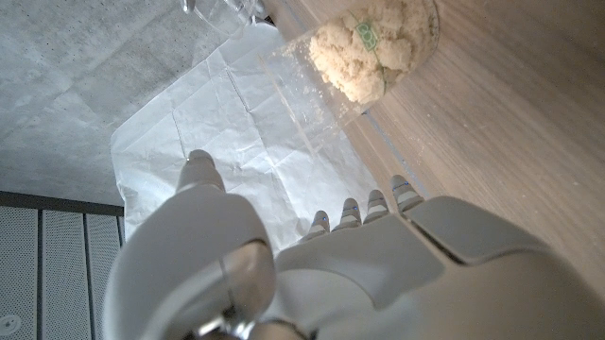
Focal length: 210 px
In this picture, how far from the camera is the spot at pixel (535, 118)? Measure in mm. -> 124
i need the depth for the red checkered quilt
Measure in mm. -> no red checkered quilt in this image
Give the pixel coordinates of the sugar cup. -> (371, 49)
